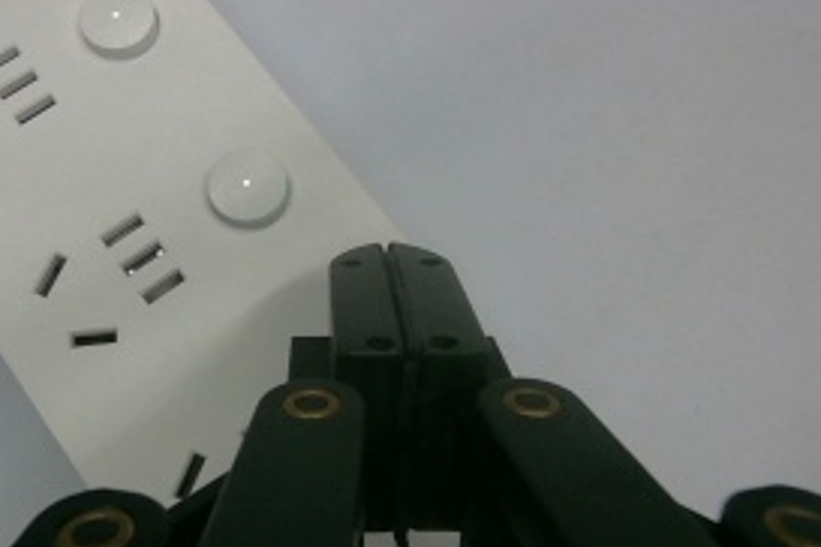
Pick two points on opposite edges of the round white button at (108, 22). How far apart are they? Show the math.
Real span: about 1.5 cm
Edges: (79, 22), (157, 22)
Span in the image = 157 - 79 = 78 px
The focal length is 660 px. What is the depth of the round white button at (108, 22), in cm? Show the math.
Distance from the camera = focal length * real span / span in the image = 660 * 1.5 / 78 = 12.7 cm
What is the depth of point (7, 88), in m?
0.122
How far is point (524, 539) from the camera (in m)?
0.062
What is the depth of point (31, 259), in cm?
11.4
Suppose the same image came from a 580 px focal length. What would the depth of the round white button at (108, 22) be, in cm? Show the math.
Distance from the camera = focal length * real span / span in the image = 580 * 1.5 / 78 = 11.2 cm
